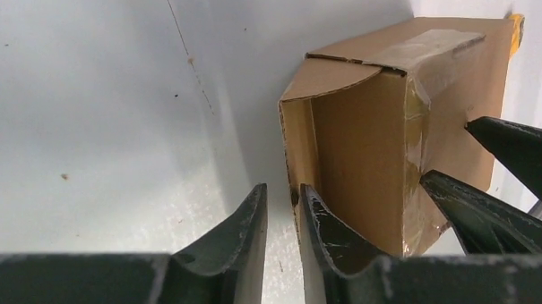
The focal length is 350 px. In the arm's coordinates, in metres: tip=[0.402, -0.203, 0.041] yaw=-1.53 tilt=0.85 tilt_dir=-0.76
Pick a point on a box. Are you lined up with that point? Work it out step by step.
Box: at (377, 104)
Going straight down, the gripper lands at: (241, 162)
Gap right in the picture ≈ 0.042 m
Gap up in the picture ≈ 0.031 m
Picture right, in the arm's axes = (cos(yaw), sin(yaw)) = (cos(-1.53), sin(-1.53)) = (0.041, -0.999)
Picture up, in the arm's axes = (-sin(yaw), cos(yaw)) = (0.999, 0.041)
Move = gap right × picture right + gap up × picture up = 0.042 × (0.041, -0.999) + 0.031 × (0.999, 0.041) = (0.033, -0.041) m
New position = tip + move = (0.402, -0.203) + (0.033, -0.041) = (0.435, -0.244) m
Length of the move = √(0.033² + (-0.041)²) = 0.053 m
Lined up (within 0.02 m)? 0.053 ≥ 0.02, so no
